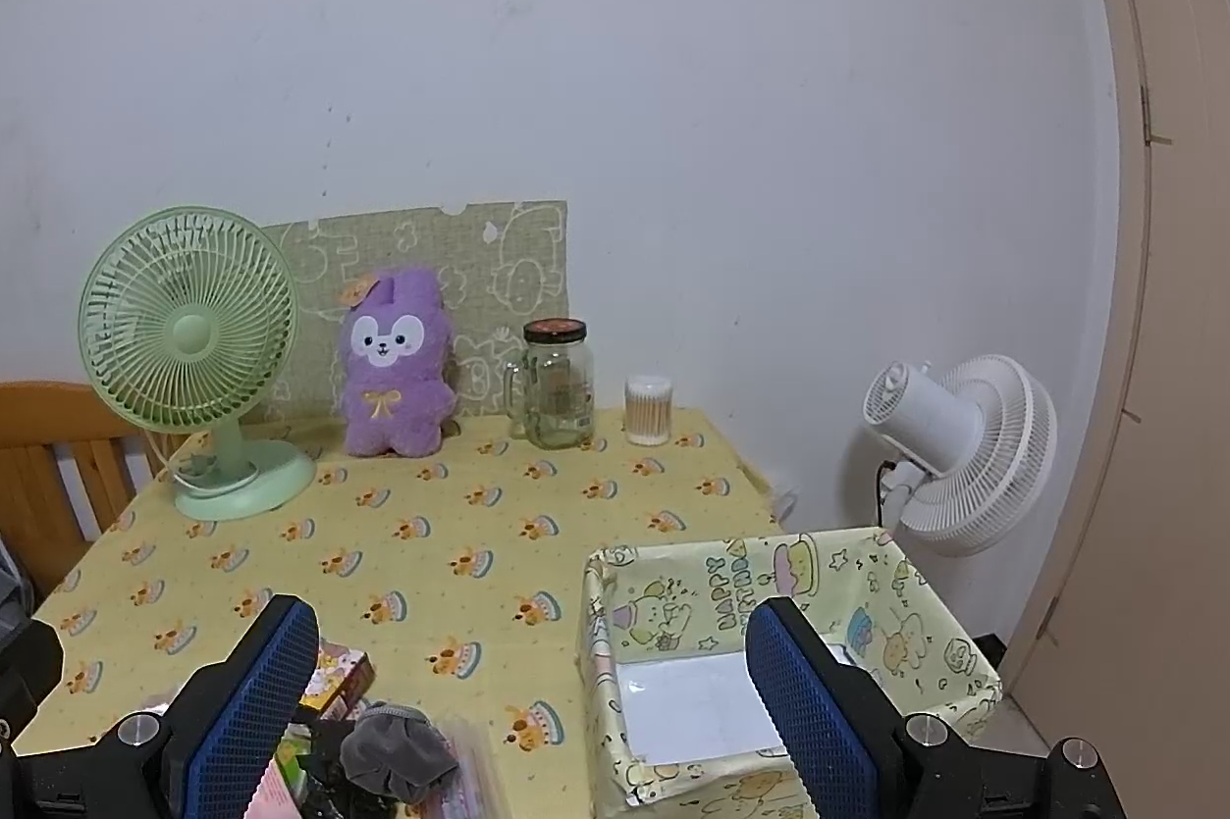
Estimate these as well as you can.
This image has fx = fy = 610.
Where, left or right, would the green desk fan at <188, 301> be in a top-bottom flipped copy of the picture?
left
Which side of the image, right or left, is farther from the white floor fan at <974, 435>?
left
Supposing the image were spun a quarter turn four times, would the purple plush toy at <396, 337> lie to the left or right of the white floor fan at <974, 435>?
left
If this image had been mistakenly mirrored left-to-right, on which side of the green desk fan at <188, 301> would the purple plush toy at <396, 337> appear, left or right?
left
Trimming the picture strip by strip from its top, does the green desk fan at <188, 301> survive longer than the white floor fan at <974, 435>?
no
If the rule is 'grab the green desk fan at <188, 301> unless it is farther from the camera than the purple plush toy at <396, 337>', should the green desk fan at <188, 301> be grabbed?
yes
